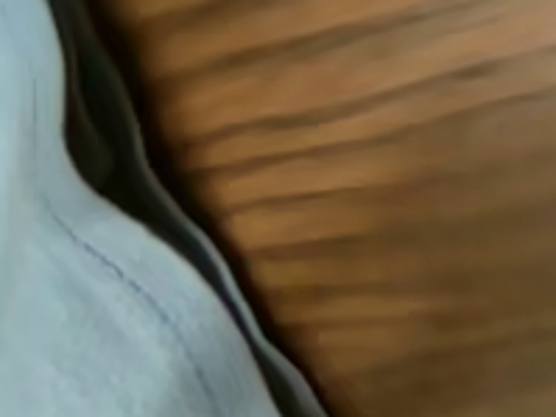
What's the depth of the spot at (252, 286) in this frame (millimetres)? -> 137 millimetres.
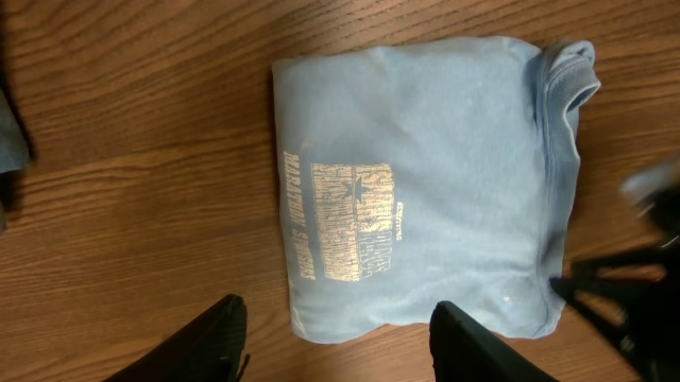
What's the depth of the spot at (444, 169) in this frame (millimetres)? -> 224 millimetres.
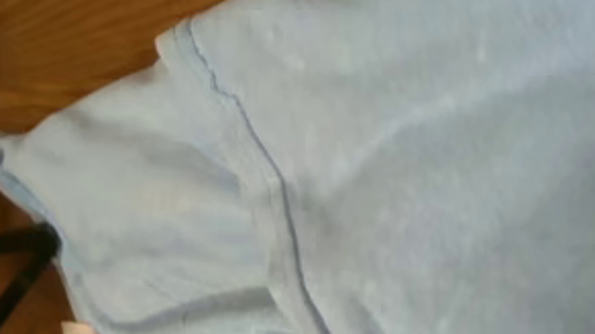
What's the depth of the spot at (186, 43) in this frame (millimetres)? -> 270 millimetres.
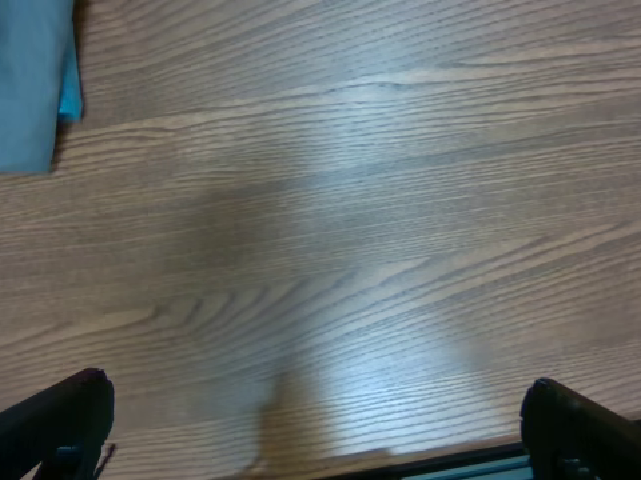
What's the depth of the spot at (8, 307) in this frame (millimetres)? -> 388 millimetres.
